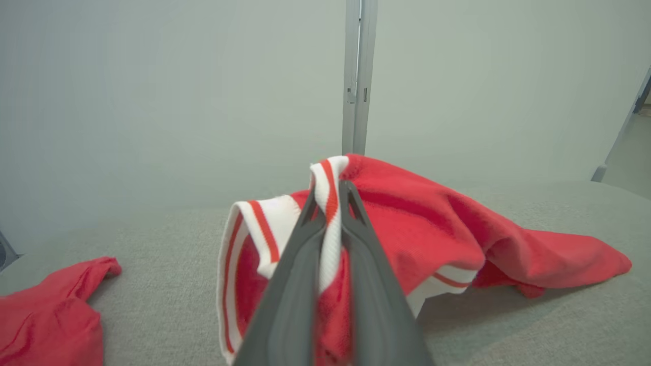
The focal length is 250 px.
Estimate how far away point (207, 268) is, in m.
0.270
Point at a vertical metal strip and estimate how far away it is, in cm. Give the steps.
Location: (362, 78)
Opposite edges: (344, 76), (371, 77)
Size in pixels = sqrt((371 - 344)^2 + (77 - 76)^2) = 27 px
True size: about 6.9 cm
Distance = focal length * true size / size in pixels = 250 * 6.9 / 27 = 63.9 cm
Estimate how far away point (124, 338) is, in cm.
19.9
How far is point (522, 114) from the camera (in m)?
0.730
